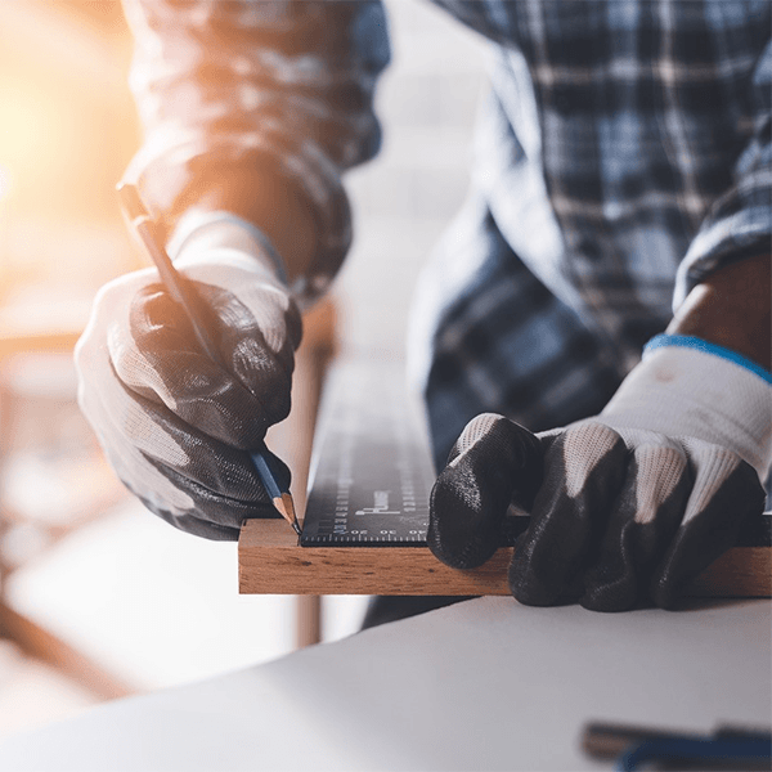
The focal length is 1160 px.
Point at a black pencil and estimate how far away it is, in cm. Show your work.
Position in the image: (201, 335)
Opposite edges: (124, 183), (299, 533)
Size in pixels = sqrt((299 - 124)^2 + (533 - 183)^2) = 391 px
True size ≈ 13.3 cm
Depth = focal length * true size / size in pixels = 1160 * 13.3 / 391 = 39.5 cm
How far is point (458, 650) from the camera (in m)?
0.330
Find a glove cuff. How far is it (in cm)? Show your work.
Position in the image: (225, 238)
Opposite edges: (176, 225), (283, 261)
Size in pixels = sqrt((283 - 176)^2 + (261 - 225)^2) = 113 px
True size ≈ 5.0 cm
Depth = focal length * true size / size in pixels = 1160 * 5.0 / 113 = 51.3 cm
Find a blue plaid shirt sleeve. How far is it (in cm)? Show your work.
Position in the image: (739, 201)
Opposite edges: (680, 304), (770, 44)
Size in pixels = sqrt((770 - 680)^2 + (304 - 44)^2) = 275 px
True size ≈ 11.5 cm
Depth = focal length * true size / size in pixels = 1160 * 11.5 / 275 = 48.5 cm
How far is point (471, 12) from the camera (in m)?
0.570
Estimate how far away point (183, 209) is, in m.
0.563
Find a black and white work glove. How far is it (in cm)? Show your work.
Position in the image: (616, 483)
Opposite edges: (439, 557), (771, 418)
Size in pixels = sqrt((771 - 439)^2 + (557 - 418)^2) = 360 px
True size ≈ 10.9 cm
Depth = focal length * true size / size in pixels = 1160 * 10.9 / 360 = 35.1 cm
